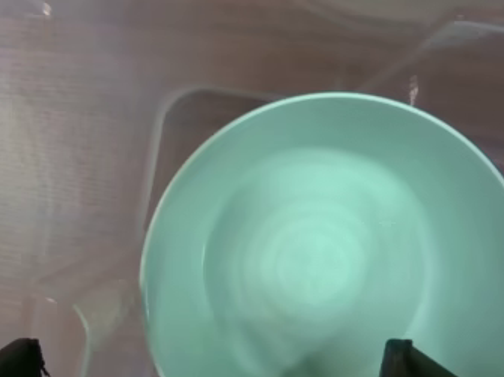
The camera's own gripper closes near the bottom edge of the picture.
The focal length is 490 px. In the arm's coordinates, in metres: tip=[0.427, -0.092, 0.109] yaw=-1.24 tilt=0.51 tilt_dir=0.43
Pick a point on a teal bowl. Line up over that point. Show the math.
Teal bowl: pixel (339, 236)
Going straight down, the gripper lands at: (225, 292)
Offset right in the picture ≈ 0.043 m
Offset up in the picture ≈ 0.021 m
Picture right, in the arm's axes = (cos(yaw), sin(yaw)) = (cos(-1.24), sin(-1.24)) = (0.325, -0.946)
Picture up, in the arm's axes = (-sin(yaw), cos(yaw)) = (0.946, 0.325)
Move = offset right * picture right + offset up * picture up = 0.043 * (0.325, -0.946) + 0.021 * (0.946, 0.325) = (0.034, -0.034) m
Goal = tip + move = (0.427, -0.092) + (0.034, -0.034) = (0.461, -0.126) m
Distance to move = sqrt(0.034^2 + (-0.034)^2) = 0.048 m
Lined up before moving (within 0.02 m)? 0.048 >= 0.02, so no
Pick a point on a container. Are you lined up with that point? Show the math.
Container: pixel (125, 29)
Going straight down, the gripper lands at: (225, 292)
Offset right in the picture ≈ -0.046 m
Offset up in the picture ≈ 0.111 m
Picture right, in the arm's axes = (cos(yaw), sin(yaw)) = (cos(-1.24), sin(-1.24)) = (0.325, -0.946)
Picture up, in the arm's axes = (-sin(yaw), cos(yaw)) = (0.946, 0.325)
Move = offset right * picture right + offset up * picture up = -0.046 * (0.325, -0.946) + 0.111 * (0.946, 0.325) = (0.090, 0.080) m
Goal = tip + move = (0.427, -0.092) + (0.090, 0.080) = (0.517, -0.012) m
Distance to move = sqrt(0.090^2 + 0.080^2) = 0.120 m
Lined up (within 0.02 m)? 0.120 >= 0.02, so no
